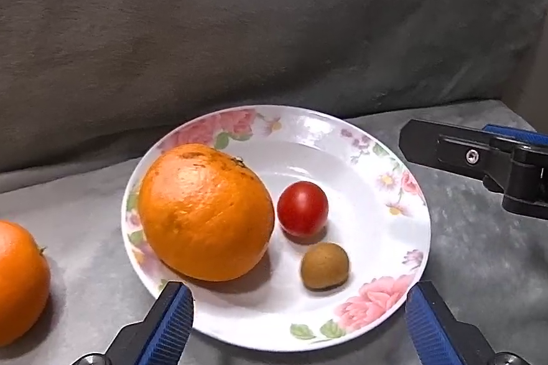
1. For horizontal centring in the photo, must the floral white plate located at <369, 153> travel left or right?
left
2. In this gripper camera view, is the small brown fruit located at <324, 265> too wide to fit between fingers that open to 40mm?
no
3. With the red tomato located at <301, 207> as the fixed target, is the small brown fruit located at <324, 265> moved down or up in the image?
up
